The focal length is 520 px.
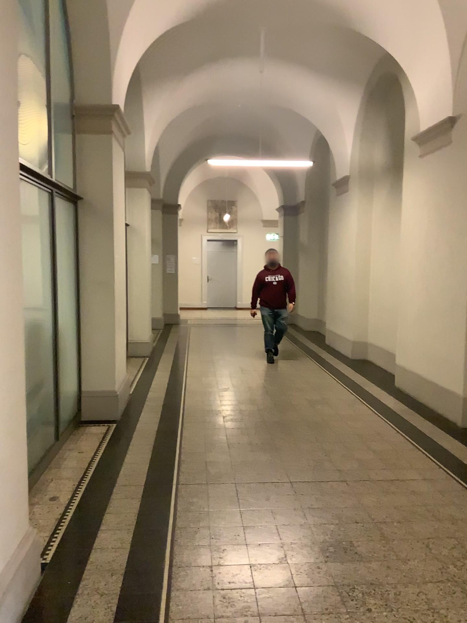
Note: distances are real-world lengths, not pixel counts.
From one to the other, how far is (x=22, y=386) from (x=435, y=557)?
2.30 metres

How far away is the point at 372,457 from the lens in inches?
163

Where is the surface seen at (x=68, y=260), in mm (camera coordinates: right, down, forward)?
(-1387, -373, 4363)

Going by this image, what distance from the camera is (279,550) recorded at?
9.20ft

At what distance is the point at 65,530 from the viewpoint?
2.97 m

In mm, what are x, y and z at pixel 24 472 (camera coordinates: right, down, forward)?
(-940, 755, 2334)

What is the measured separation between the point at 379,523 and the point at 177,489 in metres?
1.33

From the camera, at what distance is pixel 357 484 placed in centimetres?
363

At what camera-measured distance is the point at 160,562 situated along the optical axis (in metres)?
2.68

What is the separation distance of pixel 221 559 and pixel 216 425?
2186 mm

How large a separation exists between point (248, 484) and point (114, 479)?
951 millimetres

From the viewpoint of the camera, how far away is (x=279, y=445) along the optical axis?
4383 millimetres

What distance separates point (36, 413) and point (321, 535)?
2.34 metres

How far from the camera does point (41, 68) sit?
3869 millimetres

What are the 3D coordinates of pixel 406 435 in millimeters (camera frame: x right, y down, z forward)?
(1551, 1168, 4617)

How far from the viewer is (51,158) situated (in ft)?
13.9

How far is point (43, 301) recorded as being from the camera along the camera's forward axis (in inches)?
163
